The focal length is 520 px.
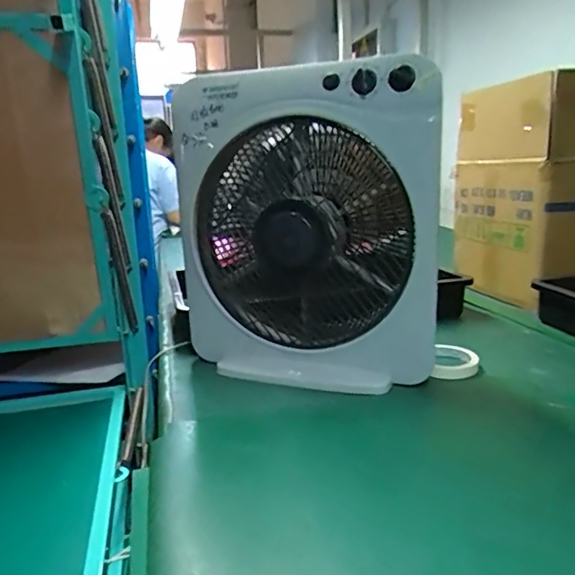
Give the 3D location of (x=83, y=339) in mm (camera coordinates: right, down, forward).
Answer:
(-373, 95, 958)

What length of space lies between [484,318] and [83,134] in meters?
0.781

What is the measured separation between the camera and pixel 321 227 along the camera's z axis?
68.5 cm

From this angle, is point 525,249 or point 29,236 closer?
point 29,236

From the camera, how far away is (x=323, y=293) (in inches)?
28.23

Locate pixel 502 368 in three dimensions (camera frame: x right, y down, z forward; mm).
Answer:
(318, 120, 774)

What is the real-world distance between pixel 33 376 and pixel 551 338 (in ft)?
3.136

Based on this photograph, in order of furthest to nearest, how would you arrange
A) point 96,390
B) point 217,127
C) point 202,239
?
point 96,390
point 202,239
point 217,127

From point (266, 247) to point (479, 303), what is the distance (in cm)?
57.9

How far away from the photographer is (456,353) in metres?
0.794

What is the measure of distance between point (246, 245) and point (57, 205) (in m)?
0.338

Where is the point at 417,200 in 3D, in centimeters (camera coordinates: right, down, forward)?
(16.7, -11.1, 67.2)

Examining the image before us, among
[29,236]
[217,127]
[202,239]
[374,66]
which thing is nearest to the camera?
[374,66]

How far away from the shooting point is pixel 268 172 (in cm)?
70.6

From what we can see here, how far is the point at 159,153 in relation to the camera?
2085 millimetres

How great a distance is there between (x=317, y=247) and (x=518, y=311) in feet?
1.733

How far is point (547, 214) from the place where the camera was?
3.156 ft

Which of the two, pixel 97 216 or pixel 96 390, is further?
pixel 96 390

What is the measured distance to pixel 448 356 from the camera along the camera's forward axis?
796mm

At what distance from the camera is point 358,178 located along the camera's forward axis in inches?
26.68

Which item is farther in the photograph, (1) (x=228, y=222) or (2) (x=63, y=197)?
(2) (x=63, y=197)

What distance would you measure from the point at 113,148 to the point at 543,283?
2.526 feet
